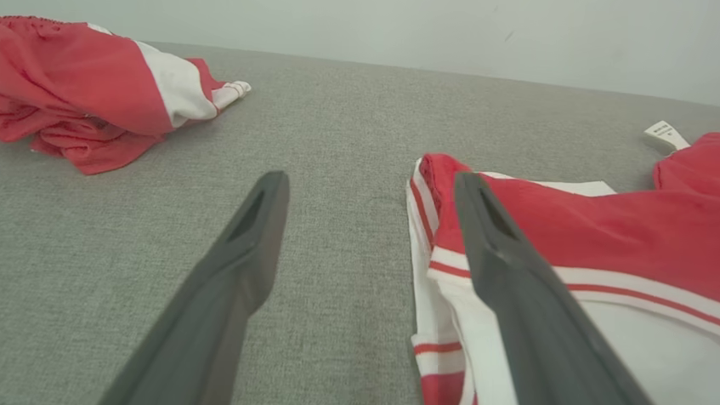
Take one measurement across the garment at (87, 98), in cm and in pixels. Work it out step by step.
Real span: about 8.6 cm
Edges: (68, 159), (109, 31)
Span in pixels = sqrt((109 - 68)^2 + (159 - 31)^2) = 134 px
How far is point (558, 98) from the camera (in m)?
0.42
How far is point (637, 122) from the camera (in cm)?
38.5
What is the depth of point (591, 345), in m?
0.06
